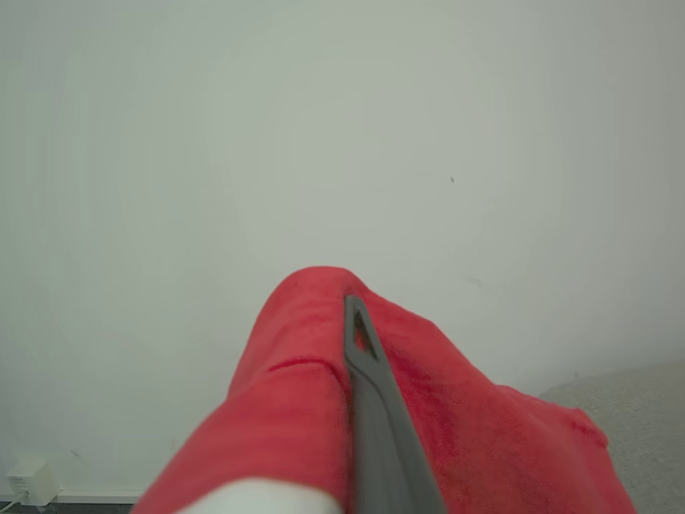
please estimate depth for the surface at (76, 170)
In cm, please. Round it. 58 centimetres.
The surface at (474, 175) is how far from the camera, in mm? 491 millimetres.
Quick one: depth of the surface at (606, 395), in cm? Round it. 36 centimetres.
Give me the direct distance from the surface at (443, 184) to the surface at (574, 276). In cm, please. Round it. 24 centimetres.
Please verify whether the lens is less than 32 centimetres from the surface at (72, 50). No.
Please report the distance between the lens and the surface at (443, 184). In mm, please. 500 millimetres.
